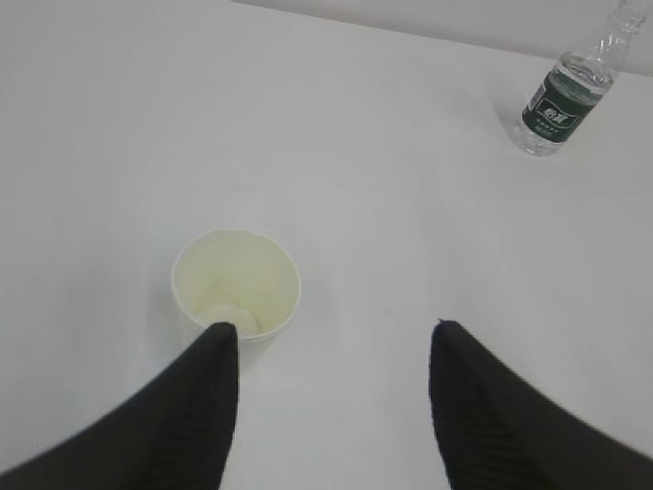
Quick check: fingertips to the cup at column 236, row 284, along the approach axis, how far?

20 centimeters.

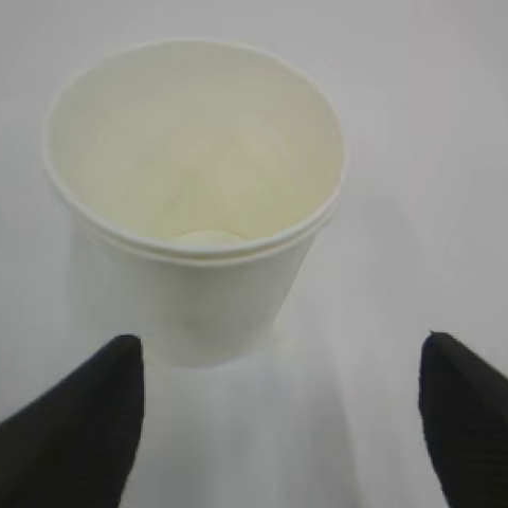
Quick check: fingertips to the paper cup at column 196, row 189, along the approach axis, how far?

8 centimeters.

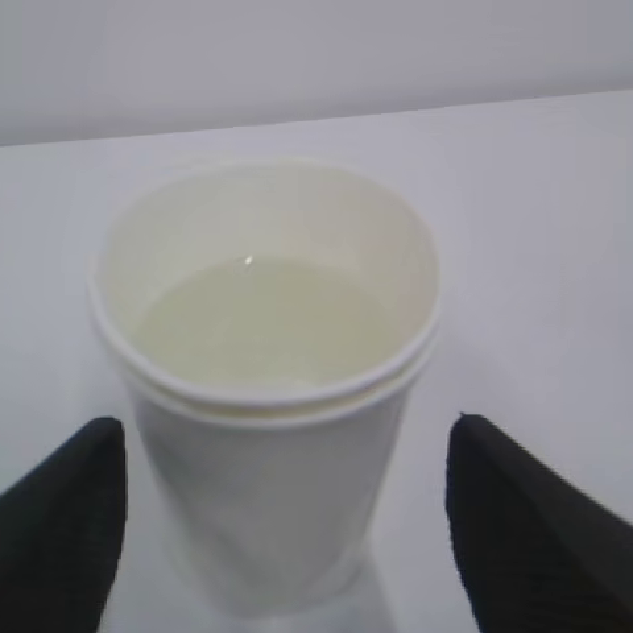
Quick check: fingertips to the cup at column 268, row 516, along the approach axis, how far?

3 centimeters.

